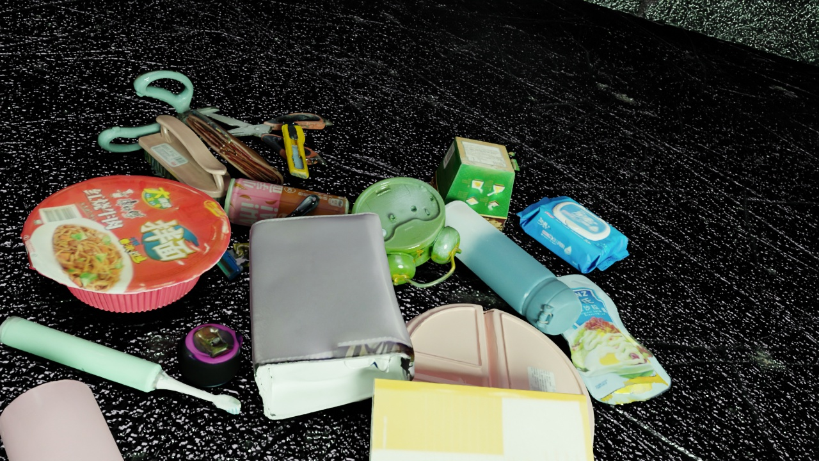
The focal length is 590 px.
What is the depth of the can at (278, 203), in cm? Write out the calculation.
Edge pixels: (226, 192), (348, 212)
Real size across the view ~ 15.5 cm
Apparent size = sqrt((348 - 226)**2 + (212 - 192)**2) = 124 px
Depth = focal length * real size / apparent size = 590 * 15.5 / 124 = 73.8 cm
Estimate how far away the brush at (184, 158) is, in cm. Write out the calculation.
Edge pixels: (143, 136), (223, 200)
Real size across the view ~ 13.2 cm
Apparent size = sqrt((223 - 143)**2 + (200 - 136)**2) = 102 px
Depth = focal length * real size / apparent size = 590 * 13.2 / 102 = 76.4 cm
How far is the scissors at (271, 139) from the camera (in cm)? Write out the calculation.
Edge pixels: (198, 108), (323, 128)
Real size across the view ~ 19.9 cm
Apparent size = sqrt((323 - 198)**2 + (128 - 108)**2) = 127 px
Depth = focal length * real size / apparent size = 590 * 19.9 / 127 = 92.4 cm
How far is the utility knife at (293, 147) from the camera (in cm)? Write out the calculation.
Edge pixels: (292, 122), (301, 178)
Real size across the view ~ 8.4 cm
Apparent size = sqrt((301 - 292)**2 + (178 - 122)**2) = 57 px
Depth = focal length * real size / apparent size = 590 * 8.4 / 57 = 86.9 cm
